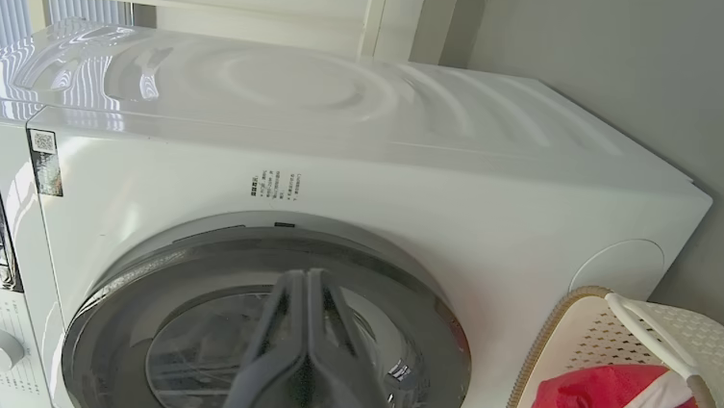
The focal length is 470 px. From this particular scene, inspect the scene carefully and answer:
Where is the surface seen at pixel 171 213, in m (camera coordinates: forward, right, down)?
(0.455, -0.192, 0.009)

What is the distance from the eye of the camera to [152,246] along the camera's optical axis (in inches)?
17.53

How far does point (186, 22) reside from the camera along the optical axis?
1301 millimetres

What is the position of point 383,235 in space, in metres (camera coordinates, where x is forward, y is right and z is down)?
(0.501, 0.020, 0.033)

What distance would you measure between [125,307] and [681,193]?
591 millimetres

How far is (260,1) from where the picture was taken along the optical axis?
1335 millimetres

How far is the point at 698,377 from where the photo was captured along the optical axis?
392mm

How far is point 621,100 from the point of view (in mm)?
746

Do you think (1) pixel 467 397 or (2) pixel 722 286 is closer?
(2) pixel 722 286

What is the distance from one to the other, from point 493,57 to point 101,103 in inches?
35.91

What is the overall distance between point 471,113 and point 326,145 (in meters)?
0.281

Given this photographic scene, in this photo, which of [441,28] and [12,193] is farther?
[441,28]

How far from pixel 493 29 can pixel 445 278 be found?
81.6 cm

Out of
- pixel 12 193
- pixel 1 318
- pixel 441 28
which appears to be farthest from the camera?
pixel 441 28

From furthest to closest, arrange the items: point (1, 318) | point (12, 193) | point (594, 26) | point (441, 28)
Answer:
point (441, 28)
point (594, 26)
point (1, 318)
point (12, 193)

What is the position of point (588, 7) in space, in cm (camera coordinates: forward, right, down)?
(84.9, 36.2, -31.7)

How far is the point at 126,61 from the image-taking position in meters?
0.621

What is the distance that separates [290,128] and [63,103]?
9.03 inches

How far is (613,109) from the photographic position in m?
0.757

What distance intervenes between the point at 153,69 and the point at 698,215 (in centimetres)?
66.4

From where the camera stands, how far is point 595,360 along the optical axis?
1.966 feet

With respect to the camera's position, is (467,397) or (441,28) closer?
(467,397)

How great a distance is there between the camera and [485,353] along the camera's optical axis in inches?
23.75
